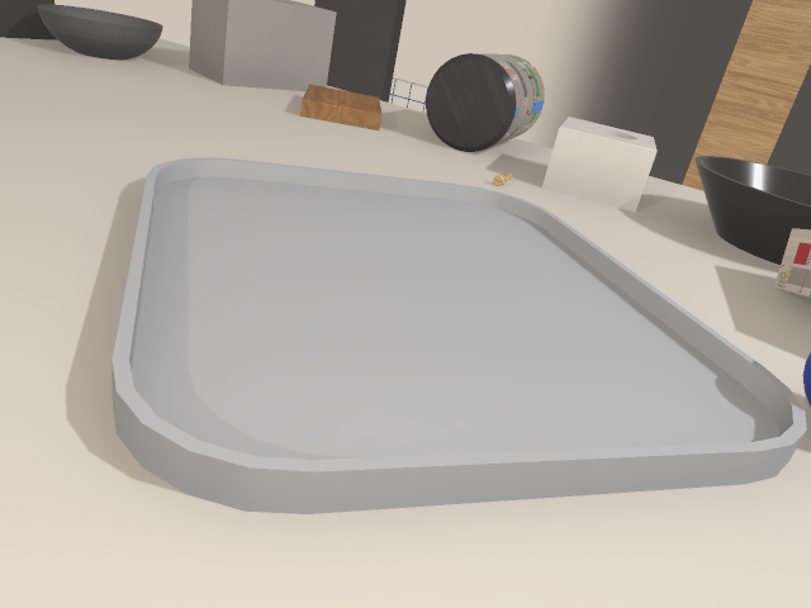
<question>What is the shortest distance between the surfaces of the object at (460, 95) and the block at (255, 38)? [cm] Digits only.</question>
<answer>14</answer>
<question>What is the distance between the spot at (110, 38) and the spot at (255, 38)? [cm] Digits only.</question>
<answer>12</answer>
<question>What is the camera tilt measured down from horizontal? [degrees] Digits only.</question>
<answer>25</answer>
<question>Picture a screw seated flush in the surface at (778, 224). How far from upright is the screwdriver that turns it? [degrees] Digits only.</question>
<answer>55</answer>
